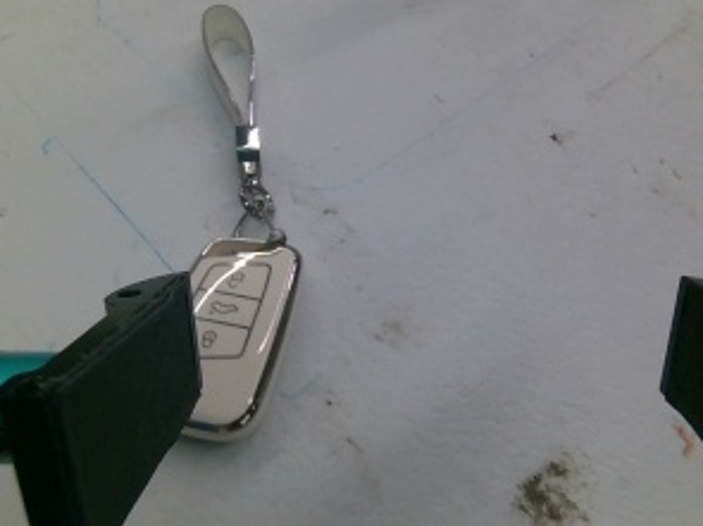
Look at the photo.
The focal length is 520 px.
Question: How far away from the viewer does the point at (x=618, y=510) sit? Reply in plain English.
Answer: Somewhere near 6.2 in.

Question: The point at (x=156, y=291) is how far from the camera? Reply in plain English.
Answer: Approximately 3.4 in.

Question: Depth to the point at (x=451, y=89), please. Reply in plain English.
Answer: It's 9.7 in away.

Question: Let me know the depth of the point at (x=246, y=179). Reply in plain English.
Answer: That's 7.8 in.

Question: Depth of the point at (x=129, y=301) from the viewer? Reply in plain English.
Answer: Estimated at 3.3 in.

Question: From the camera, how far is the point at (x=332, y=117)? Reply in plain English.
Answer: I'd say 9.2 in.

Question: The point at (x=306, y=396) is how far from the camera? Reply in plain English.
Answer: The point at (x=306, y=396) sits about 6.7 in away.

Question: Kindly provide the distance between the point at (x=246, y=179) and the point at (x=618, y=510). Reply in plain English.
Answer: 6.8 in

